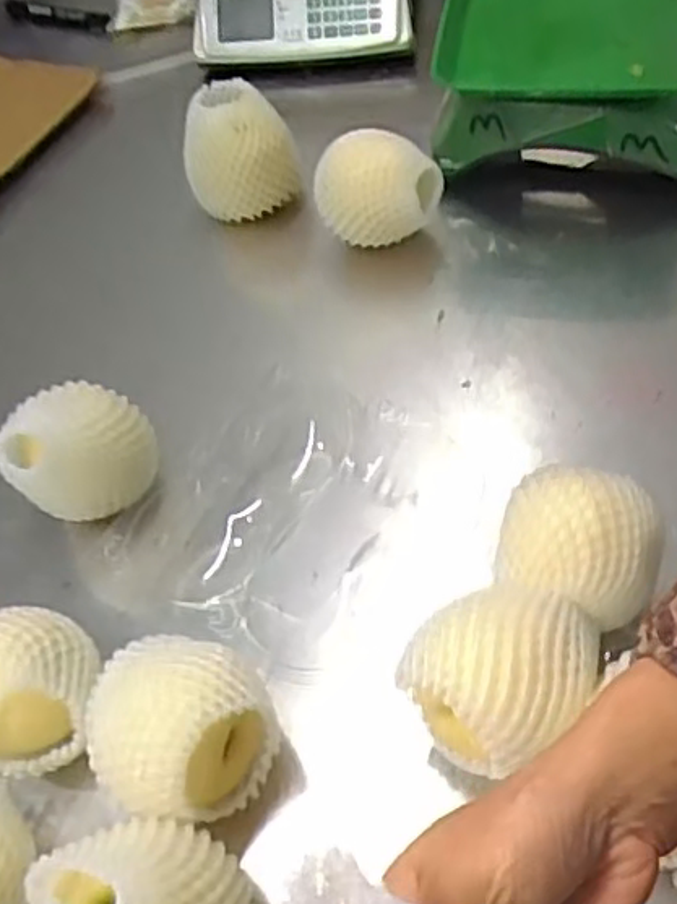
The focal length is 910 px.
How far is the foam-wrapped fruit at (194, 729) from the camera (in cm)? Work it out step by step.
Edge pixels: (84, 729), (280, 729)
Actual span ≈ 10.3 cm
Span in the image = 280 - 84 = 196 px
Depth = focal length × actual span / span in the image = 910 × 10.3 / 196 = 47.8 cm
